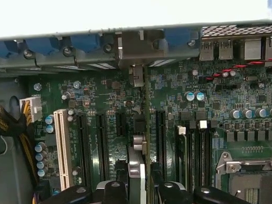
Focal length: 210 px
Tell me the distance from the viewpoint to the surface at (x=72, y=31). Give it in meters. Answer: around 0.061 m
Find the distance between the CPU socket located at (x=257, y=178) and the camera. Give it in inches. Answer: around 8.8 in
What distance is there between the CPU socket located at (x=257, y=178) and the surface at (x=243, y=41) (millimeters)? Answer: around 144 mm
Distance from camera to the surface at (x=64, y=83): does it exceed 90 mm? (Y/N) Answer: Y
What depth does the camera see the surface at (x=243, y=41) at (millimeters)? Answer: around 184 mm
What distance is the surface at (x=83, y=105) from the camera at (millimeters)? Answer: around 213 mm
